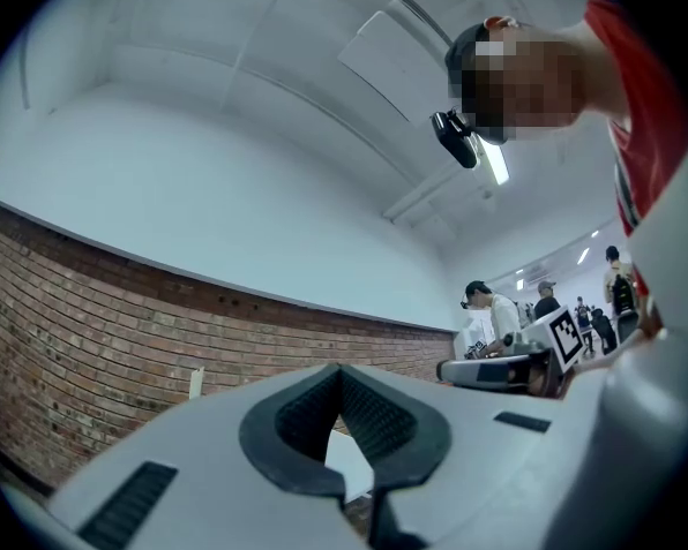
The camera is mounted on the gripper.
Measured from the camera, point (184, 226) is 70.3 cm away.
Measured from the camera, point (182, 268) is 64.5 cm away.
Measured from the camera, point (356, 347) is 129.9 cm away.
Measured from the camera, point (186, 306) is 69.8 cm away.
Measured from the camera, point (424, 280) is 228.9 cm away.
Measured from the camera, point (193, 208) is 76.3 cm away.
